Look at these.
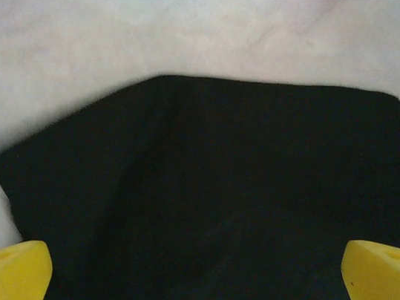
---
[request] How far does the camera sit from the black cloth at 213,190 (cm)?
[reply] ~27.6 centimetres
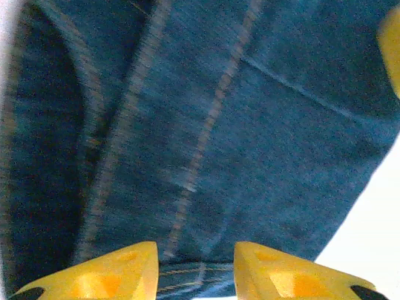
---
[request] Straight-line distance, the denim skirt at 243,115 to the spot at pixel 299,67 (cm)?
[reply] ~4.1 centimetres
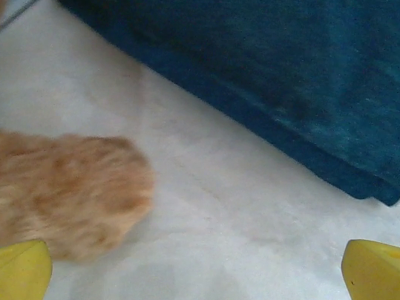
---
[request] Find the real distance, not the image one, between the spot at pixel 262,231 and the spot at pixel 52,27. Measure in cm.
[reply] ~21.2 centimetres
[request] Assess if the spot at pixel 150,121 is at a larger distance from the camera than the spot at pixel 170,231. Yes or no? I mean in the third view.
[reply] Yes
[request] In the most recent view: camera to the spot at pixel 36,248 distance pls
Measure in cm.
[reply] ~8.6 centimetres
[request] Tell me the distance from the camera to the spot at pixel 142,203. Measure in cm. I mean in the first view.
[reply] ~26.2 centimetres
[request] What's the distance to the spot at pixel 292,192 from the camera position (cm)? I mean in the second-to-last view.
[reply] ~19.3 centimetres
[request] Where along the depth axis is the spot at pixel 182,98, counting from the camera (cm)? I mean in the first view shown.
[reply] ~28.1 centimetres
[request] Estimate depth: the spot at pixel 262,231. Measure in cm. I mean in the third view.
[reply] ~17.9 centimetres
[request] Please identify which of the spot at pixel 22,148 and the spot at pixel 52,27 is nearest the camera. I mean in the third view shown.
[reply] The spot at pixel 22,148
